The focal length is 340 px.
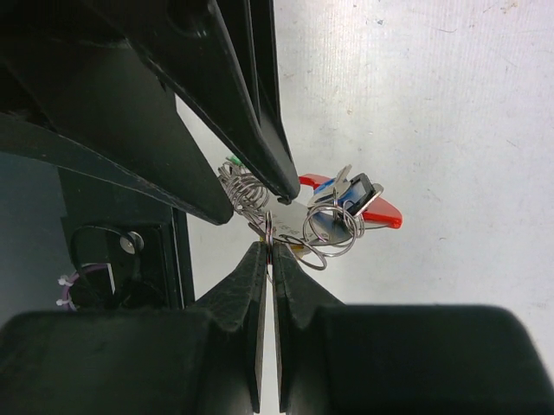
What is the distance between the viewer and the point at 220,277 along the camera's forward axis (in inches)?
17.49

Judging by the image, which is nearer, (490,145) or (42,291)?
(490,145)

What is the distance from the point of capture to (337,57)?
1.181ft

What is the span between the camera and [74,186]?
41.4 cm

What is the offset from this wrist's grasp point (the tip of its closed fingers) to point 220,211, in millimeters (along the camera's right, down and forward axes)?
(-18, -17, -17)

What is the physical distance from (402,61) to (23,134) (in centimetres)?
36.5

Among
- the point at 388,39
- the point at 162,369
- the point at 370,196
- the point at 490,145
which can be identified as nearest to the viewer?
the point at 162,369

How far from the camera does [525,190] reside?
0.394 metres

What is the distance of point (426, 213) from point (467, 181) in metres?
0.058

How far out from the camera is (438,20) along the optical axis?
0.345m

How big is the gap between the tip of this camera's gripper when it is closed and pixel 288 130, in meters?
0.258

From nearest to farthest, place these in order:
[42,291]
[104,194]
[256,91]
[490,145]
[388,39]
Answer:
1. [256,91]
2. [388,39]
3. [490,145]
4. [104,194]
5. [42,291]

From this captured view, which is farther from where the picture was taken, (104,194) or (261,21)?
(104,194)

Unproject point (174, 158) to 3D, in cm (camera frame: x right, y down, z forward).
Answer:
(-3.4, -1.6, 11.6)

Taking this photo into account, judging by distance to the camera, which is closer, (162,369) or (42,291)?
(162,369)

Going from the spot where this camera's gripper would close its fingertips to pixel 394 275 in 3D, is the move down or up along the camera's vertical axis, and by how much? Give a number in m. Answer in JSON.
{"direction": "down", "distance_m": 0.069}

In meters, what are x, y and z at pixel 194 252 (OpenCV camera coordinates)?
(-0.103, 0.058, 0.435)

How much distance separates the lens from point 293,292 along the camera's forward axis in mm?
88

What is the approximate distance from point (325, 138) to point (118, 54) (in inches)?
11.82

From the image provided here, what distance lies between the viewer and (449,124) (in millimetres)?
375

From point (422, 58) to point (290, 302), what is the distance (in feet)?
1.188

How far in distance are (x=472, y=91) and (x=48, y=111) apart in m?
0.403

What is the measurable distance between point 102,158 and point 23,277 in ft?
1.570

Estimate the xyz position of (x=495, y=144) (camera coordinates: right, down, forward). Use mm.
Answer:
(248, -69, 380)

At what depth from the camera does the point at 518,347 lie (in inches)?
1.23

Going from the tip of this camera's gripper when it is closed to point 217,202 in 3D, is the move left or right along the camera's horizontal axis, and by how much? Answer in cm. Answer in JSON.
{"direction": "left", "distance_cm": 1.9}

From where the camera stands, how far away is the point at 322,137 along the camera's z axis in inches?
15.16
